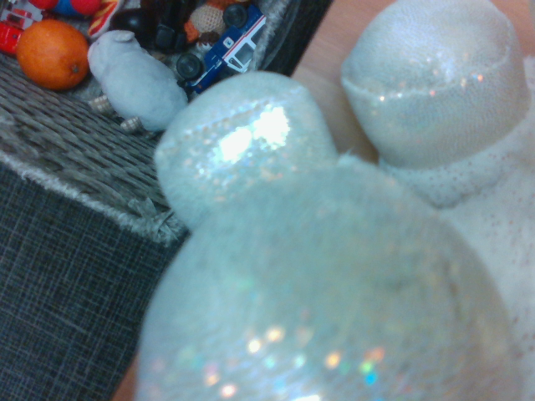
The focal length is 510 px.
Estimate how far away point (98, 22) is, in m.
0.606
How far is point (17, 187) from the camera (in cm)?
66.3
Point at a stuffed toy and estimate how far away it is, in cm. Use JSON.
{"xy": [142, 89], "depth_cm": 56.1}
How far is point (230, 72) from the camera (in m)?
0.589
